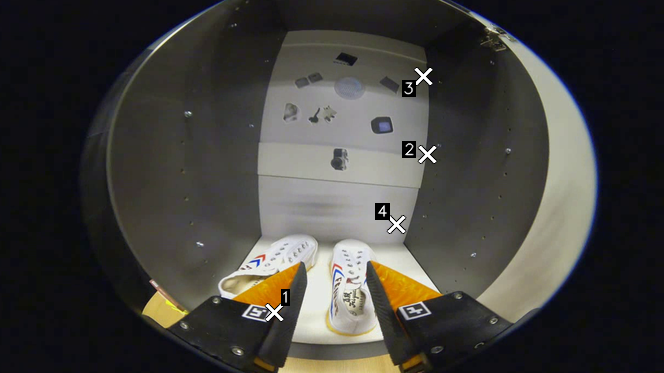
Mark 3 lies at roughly 300 mm from the camera.
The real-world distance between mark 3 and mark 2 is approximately 226 mm.
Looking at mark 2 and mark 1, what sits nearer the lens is mark 1.
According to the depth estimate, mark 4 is 377 mm from the camera.
